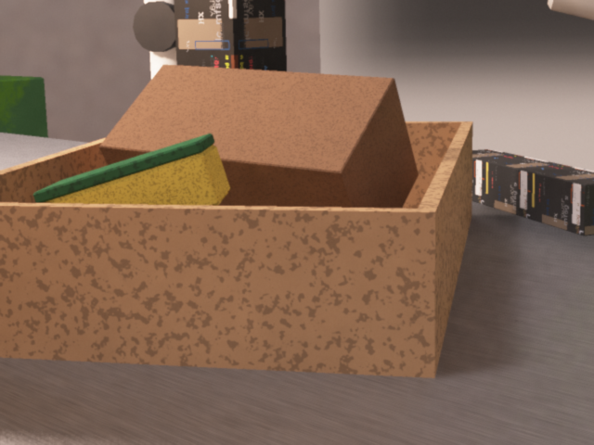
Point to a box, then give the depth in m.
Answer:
(535, 189), 0.795 m

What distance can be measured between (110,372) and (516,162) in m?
0.468

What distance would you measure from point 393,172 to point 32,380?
11.07 inches

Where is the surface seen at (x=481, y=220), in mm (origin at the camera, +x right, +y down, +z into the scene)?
(143, -2, 808)

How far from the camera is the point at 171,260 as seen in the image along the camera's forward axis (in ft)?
1.564

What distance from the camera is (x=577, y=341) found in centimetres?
50.8

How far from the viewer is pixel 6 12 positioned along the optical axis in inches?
163.88

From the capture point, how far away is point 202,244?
1.548ft

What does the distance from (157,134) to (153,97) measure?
4.2cm

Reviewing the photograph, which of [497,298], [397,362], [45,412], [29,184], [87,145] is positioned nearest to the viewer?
[45,412]

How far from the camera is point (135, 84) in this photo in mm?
4821

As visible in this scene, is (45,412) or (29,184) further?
(29,184)

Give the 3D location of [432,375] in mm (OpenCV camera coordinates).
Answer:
(60, 68, 462)

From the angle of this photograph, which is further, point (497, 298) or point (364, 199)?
point (364, 199)

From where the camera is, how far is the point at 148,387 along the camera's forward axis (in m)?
0.459

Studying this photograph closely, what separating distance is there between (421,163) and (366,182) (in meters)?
0.203

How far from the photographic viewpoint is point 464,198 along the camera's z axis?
0.702m

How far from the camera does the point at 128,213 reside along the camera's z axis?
0.476 meters
